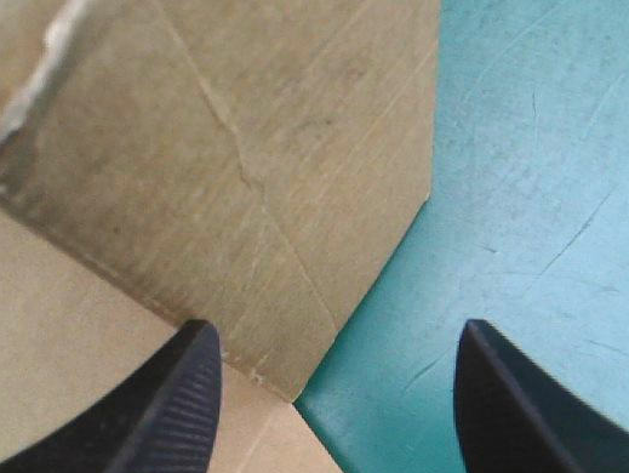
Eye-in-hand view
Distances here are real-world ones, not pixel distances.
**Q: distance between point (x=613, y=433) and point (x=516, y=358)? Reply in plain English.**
~2.3 centimeters

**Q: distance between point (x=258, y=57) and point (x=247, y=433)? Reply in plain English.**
~17.1 centimeters

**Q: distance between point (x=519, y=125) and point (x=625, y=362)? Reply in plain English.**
~10.0 centimeters

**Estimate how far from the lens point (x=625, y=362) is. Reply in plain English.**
About 21.9 centimeters from the camera.

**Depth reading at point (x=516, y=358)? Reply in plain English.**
Around 10.1 centimeters.

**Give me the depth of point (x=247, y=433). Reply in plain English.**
23.5 centimeters, roughly.

